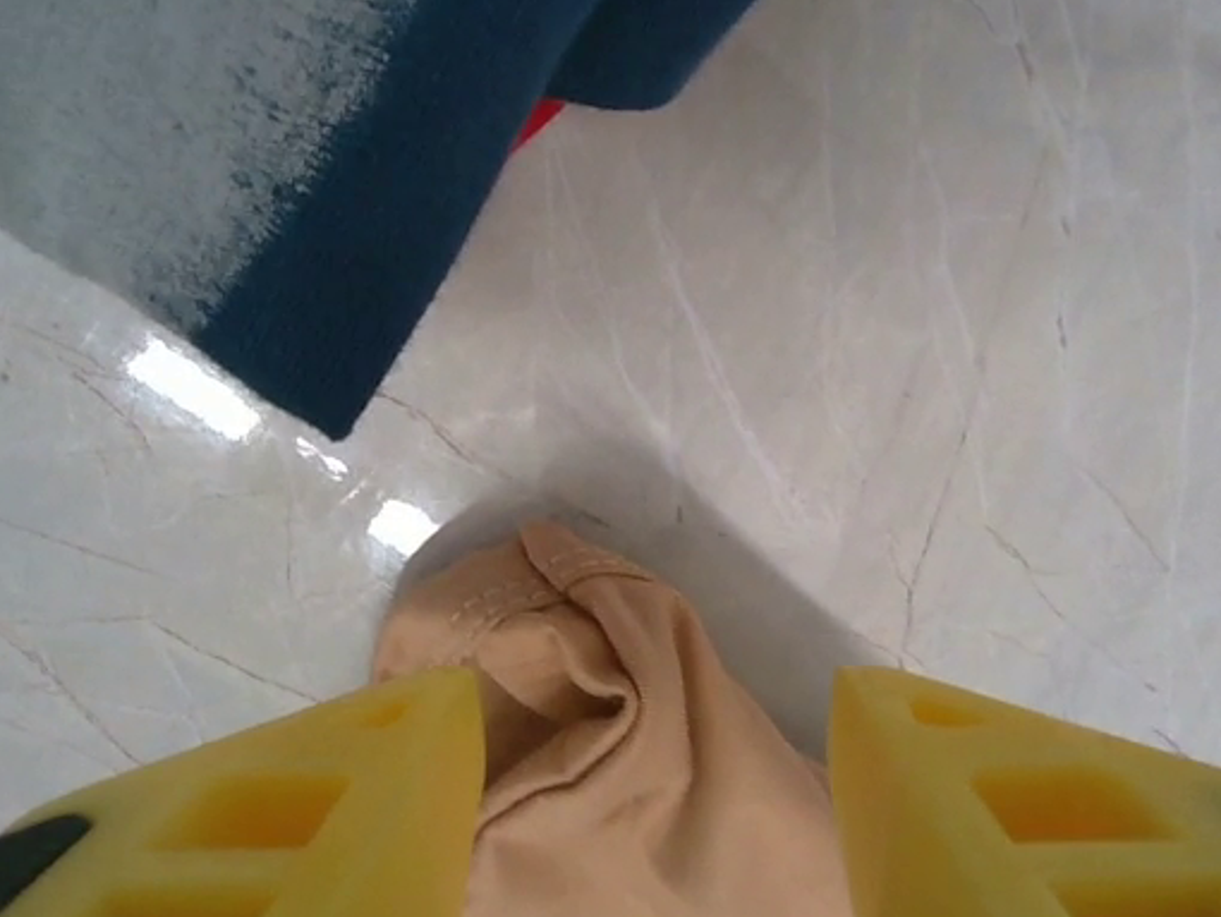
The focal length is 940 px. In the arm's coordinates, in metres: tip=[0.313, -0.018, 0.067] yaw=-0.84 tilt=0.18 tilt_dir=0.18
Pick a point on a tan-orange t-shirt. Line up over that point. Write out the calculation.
Tan-orange t-shirt: at (614, 769)
Where the gripper would land: (619, 500)
Offset right in the picture ≈ -0.002 m
Offset up in the picture ≈ -0.034 m
Picture right, in the arm's axes = (cos(yaw), sin(yaw)) = (cos(-0.84), sin(-0.84)) = (0.667, -0.745)
Picture up, in the arm's axes = (-sin(yaw), cos(yaw)) = (0.745, 0.667)
Move = offset right × picture right + offset up × picture up = -0.002 × (0.667, -0.745) + (-0.034) × (0.745, 0.667) = (-0.027, -0.021) m
Goal = tip + move = (0.313, -0.018) + (-0.027, -0.021) = (0.286, -0.039) m
Distance to move = √((-0.027)² + (-0.021)²) = 0.034 m
Lined up to begin with (within 0.02 m)? 0.034 ≥ 0.02, so no
